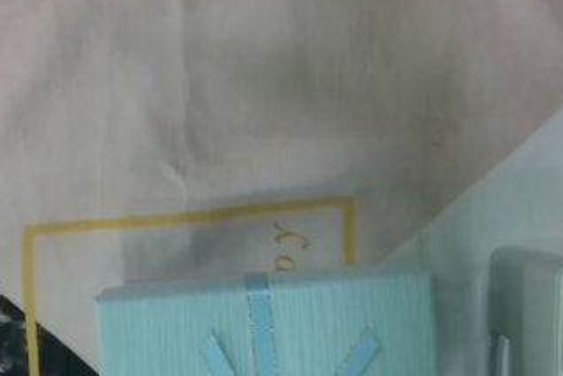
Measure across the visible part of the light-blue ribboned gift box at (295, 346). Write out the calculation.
Physical span ≈ 14.8 cm
Opposite edges: (102, 363), (435, 335)
Apparent span = √((435 − 102)² + (363 − 335)²) = 334 px
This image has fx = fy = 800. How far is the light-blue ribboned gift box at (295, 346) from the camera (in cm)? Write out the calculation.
Depth = focal length × physical span ÷ apparent span = 800 × 14.8 ÷ 334 = 35.4 cm
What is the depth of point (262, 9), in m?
0.42
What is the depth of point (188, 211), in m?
0.42
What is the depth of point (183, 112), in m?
0.42
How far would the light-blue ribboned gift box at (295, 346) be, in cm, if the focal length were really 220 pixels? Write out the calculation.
Depth = focal length × physical span ÷ apparent span = 220 × 14.8 ÷ 334 = 9.7 cm
